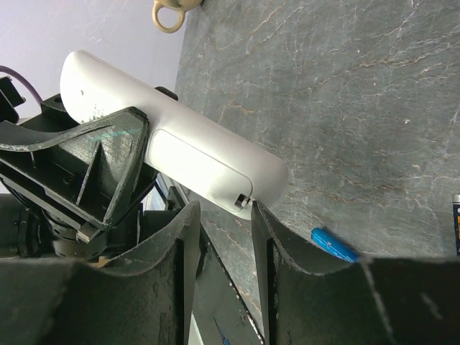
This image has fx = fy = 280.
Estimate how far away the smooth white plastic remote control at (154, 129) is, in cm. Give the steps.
Actual size ≈ 13.8 cm
Endpoints: (61, 76), (278, 199)
Apparent size = √((278 - 61)² + (199 - 76)²) = 249 px
Distance from the camera = focal length × actual size / apparent size = 280 × 13.8 / 249 = 15.5 cm
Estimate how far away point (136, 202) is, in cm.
19.9
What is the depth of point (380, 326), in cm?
3.5
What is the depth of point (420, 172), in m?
0.147
